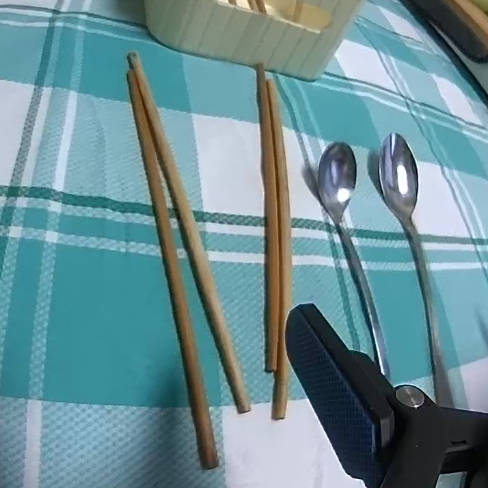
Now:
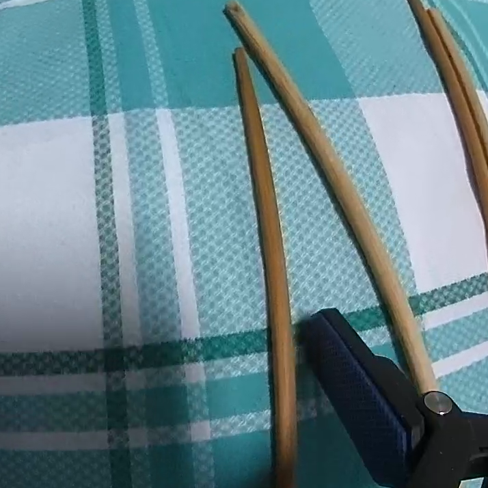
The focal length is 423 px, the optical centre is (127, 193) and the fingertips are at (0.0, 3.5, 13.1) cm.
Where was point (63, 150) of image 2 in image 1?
[14, 97]
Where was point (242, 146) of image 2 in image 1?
[110, 117]
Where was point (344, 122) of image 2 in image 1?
[177, 121]
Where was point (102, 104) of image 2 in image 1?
[42, 81]
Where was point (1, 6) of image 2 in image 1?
out of view
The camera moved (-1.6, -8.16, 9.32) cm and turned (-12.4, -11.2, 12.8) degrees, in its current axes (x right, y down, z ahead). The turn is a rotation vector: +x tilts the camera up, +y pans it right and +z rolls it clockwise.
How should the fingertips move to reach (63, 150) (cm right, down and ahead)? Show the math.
In image 1: (14, 97)
Lens distortion: small
With the camera's turn undone = (14, 97) rotated by (12.4, 11.2, -12.8) degrees = (65, 20)
Parallax in y = 20 − 150 = -130 px
Pixels from centre = 20 − 193 = -173 px
Depth = (focal length × move down − pixels from centre × move ahead) ÷ parallax = (423 × (-8.16) − (-173) × 9.32) ÷ (-130) = (-3451.68 − (-1612.36)) ÷ (-130) = -1839.32 ÷ (-130) = 14.1 cm
Right of the camera = (x − centre x) × depth ÷ focal length = (63 − 127) × 14.1 ÷ 423 = -2.1 cm
Down from the camera = (y − centre y) × depth ÷ focal length = (150 − 193) × 14.1 ÷ 423 = -1.4 cm
From the fingertips = (right, down, depth) − fingertips = (-2.1, -1.4, 14.1) − (0.0, 3.5, 13.1) = (-2.1, -4.9, 1.0) cm
Between the fingers? no
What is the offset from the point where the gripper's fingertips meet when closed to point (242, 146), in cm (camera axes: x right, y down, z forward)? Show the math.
In image 1: (110, 117)
Lens distortion: small
With the camera's turn undone = (110, 117) rotated by (12.4, 11.2, -12.8) degrees = (166, 13)
Parallax in y = 13 − 146 = -133 px
Pixels from centre = 13 − 193 = -180 px
Depth = (focal length × move down − pixels from centre × move ahead) ÷ parallax = (423 × (-8.16) − (-180) × 9.32) ÷ (-133) = (-3451.68 − (-1677.6)) ÷ (-133) = -1774.08 ÷ (-133) = 13.3 cm
Right of the camera = (x − centre x) × depth ÷ focal length = (242 − 127) × 13.3 ÷ 423 = 3.6 cm
Down from the camera = (y − centre y) × depth ÷ focal length = (146 − 193) × 13.3 ÷ 423 = -1.5 cm
From the fingertips = (right, down, depth) − fingertips = (3.6, -1.5, 13.3) − (0.0, 3.5, 13.1) = (3.6, -5.0, 0.2) cm
Between the fingers? no
